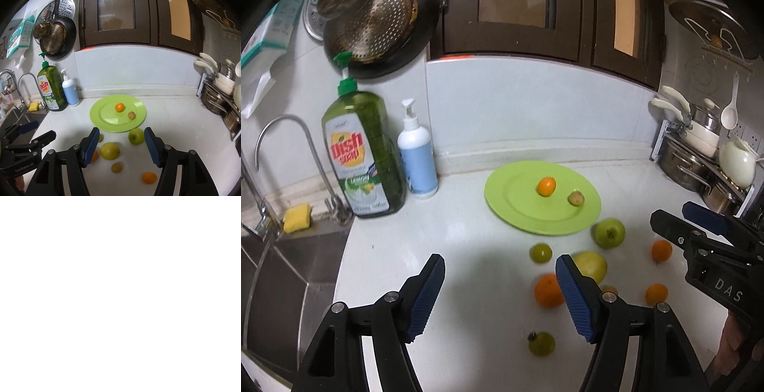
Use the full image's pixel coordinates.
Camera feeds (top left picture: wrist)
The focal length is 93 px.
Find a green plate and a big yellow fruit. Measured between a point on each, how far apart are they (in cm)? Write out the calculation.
Green plate: at (105, 125), depth ≈ 30.3 cm
Big yellow fruit: at (110, 150), depth ≈ 19.7 cm
Gap in the image plane ≈ 4.7 cm
Depth gap = 30.3 - 19.7 = 10.6 cm
Distance = sqrt(gap in the image plane^2 + depth gap^2) = sqrt(4.7^2 + 10.6^2) = 11.6 cm
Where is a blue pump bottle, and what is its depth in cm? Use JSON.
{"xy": [70, 90], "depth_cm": 35.7}
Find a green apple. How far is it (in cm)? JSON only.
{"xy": [136, 136], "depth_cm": 23.4}
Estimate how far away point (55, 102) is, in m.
0.349
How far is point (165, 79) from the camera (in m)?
0.432
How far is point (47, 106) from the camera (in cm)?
39.8
